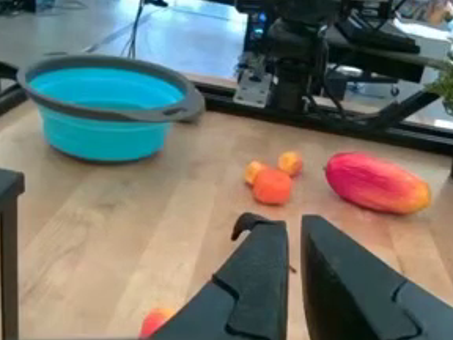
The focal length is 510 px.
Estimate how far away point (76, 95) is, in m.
0.655
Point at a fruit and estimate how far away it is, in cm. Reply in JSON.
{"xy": [367, 178], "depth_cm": 56.2}
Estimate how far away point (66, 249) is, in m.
0.430
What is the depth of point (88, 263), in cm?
41.7
